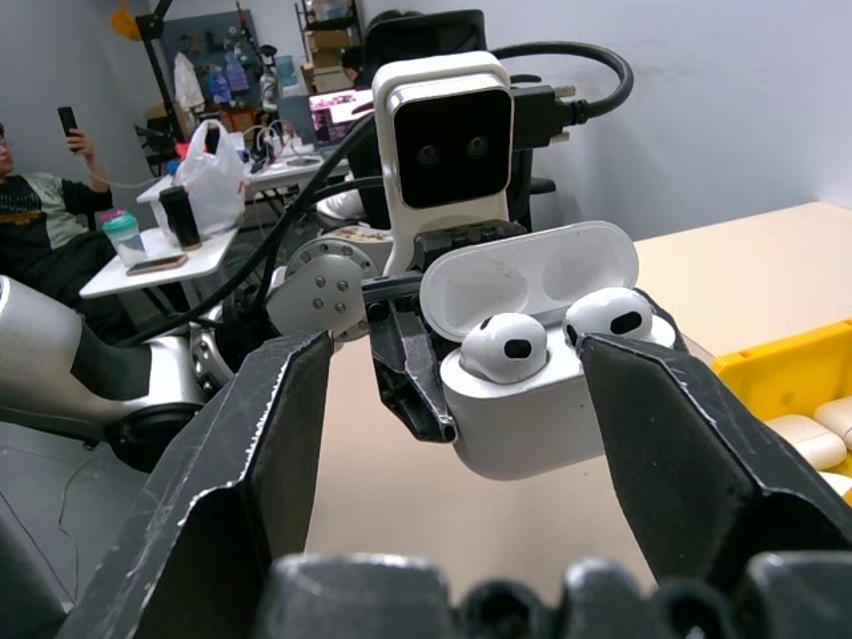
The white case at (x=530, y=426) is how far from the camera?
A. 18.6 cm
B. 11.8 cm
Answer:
B
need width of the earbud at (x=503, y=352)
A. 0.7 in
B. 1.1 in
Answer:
A
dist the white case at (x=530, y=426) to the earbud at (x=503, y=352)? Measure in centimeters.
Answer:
1.9 cm.
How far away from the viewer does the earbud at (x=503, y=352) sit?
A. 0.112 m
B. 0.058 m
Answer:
A
